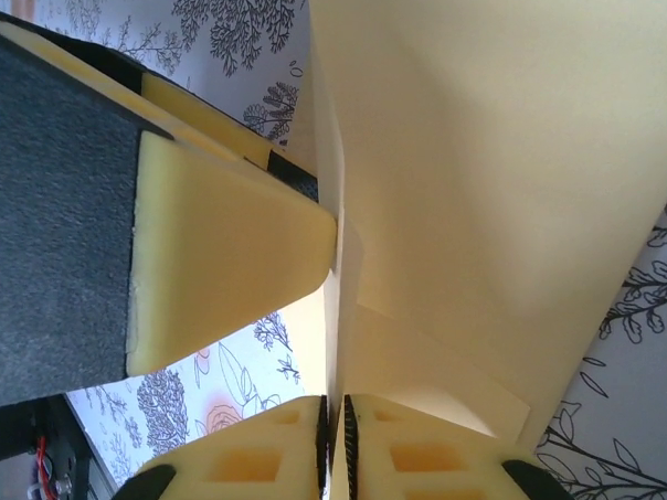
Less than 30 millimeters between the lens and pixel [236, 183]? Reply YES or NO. NO
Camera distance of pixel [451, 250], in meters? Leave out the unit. 0.100
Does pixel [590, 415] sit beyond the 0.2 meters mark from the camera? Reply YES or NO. NO
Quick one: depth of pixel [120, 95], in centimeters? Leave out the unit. 6.7
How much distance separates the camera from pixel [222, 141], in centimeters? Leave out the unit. 11.7
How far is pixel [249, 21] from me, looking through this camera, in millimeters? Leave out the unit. 144
